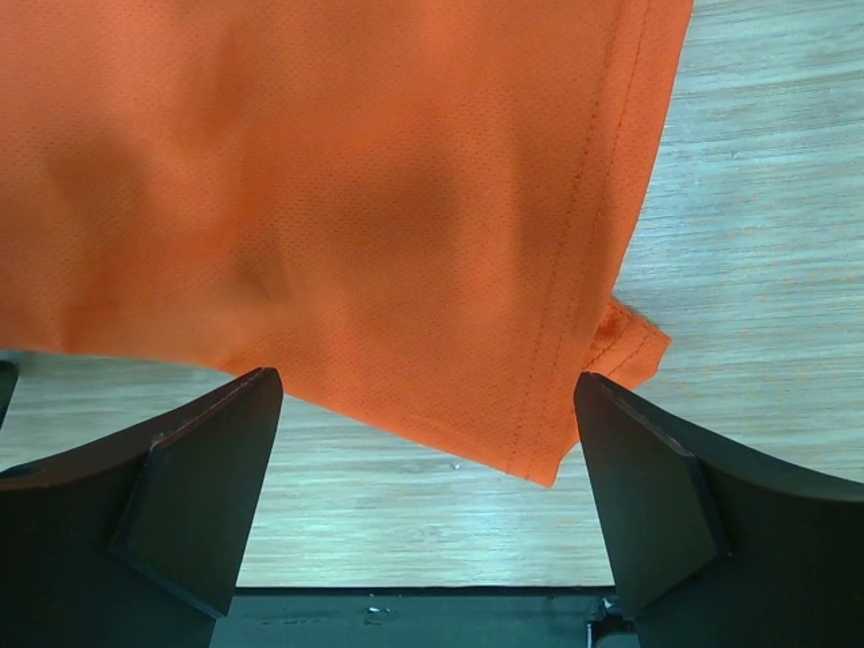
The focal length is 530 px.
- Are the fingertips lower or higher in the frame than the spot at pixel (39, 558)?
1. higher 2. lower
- 1
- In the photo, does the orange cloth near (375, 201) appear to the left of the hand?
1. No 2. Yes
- 2
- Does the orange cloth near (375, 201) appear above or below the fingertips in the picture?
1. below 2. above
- 2
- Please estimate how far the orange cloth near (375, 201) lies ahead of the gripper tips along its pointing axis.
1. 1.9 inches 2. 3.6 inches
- 1
